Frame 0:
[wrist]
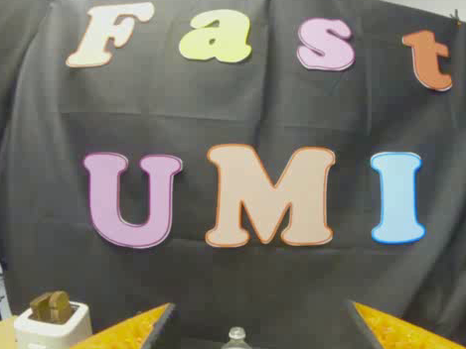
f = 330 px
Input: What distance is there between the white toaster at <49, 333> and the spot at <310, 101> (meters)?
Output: 0.997
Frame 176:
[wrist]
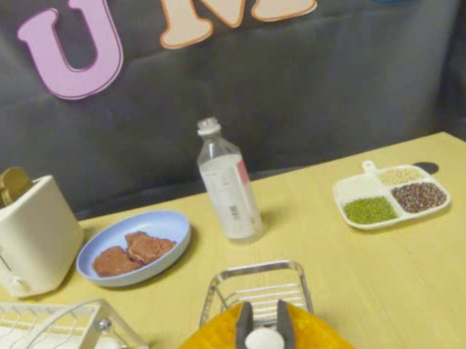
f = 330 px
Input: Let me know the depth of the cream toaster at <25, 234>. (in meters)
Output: 0.447
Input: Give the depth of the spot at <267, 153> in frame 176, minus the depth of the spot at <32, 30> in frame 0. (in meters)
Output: -0.271
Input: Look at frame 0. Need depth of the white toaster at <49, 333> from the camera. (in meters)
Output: 0.482
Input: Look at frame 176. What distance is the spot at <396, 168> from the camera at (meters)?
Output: 0.511
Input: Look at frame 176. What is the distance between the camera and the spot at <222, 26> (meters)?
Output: 0.678
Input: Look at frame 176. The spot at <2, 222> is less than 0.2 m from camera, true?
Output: no
